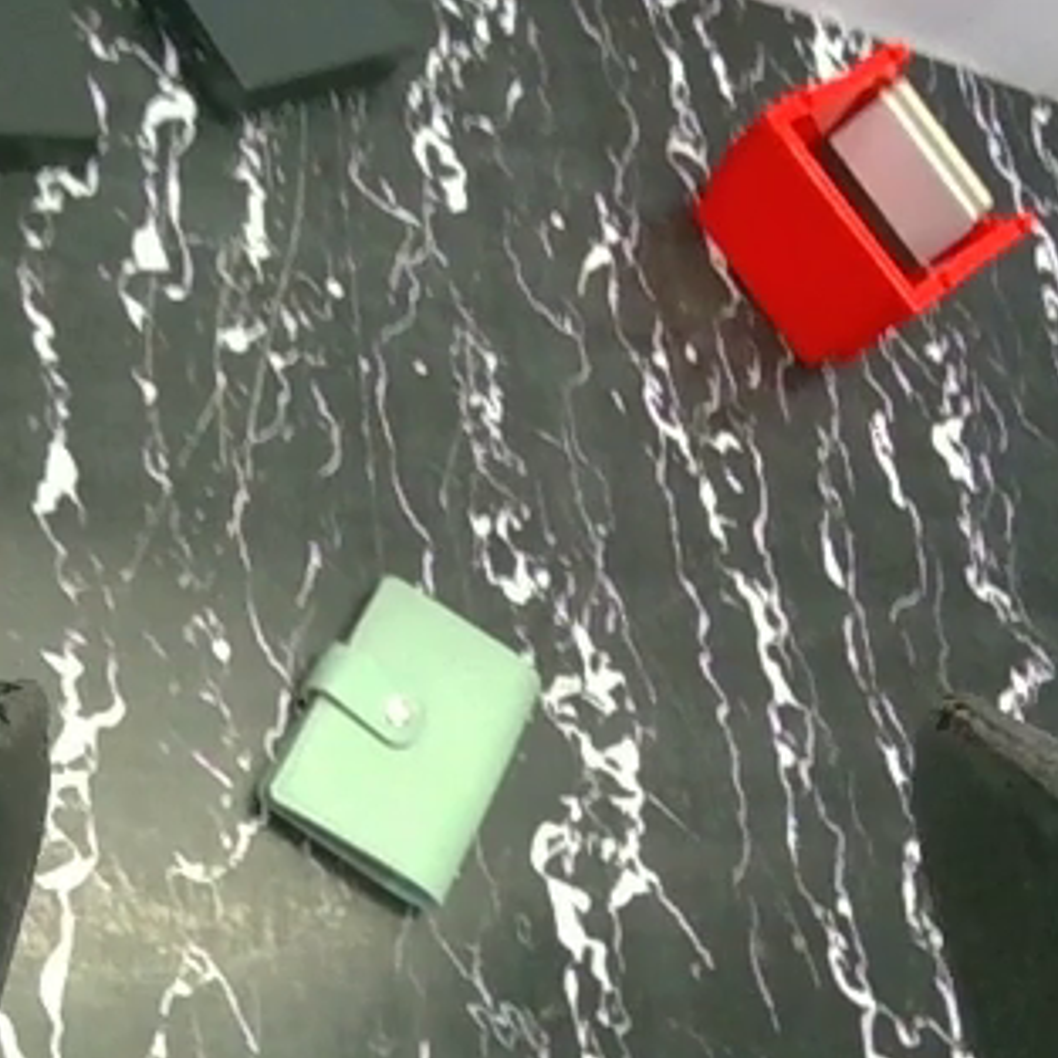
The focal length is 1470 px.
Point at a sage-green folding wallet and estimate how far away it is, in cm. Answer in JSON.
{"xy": [420, 691], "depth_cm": 54.6}
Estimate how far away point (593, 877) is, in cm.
57.4
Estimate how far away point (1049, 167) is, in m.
0.96
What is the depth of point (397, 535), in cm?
58.7
